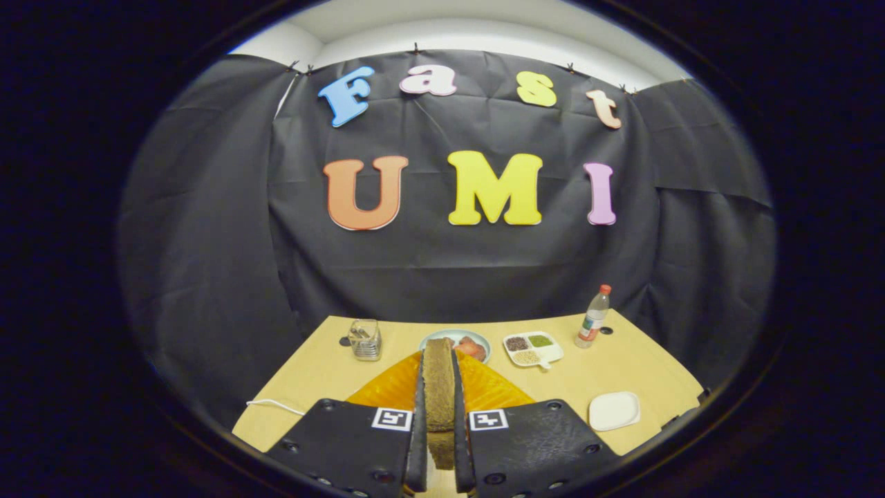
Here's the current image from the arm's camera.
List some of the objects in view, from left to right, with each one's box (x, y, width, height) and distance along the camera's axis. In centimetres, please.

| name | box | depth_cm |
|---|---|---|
| orange letter | [324, 156, 84, 74] | 75.9 |
| clear glass jar | [348, 319, 34, 42] | 51.5 |
| yellow letter | [448, 151, 94, 74] | 76.7 |
| white divided tray | [503, 331, 61, 39] | 52.5 |
| plastic bottle | [575, 284, 36, 65] | 51.0 |
| pink letter | [584, 163, 32, 62] | 78.9 |

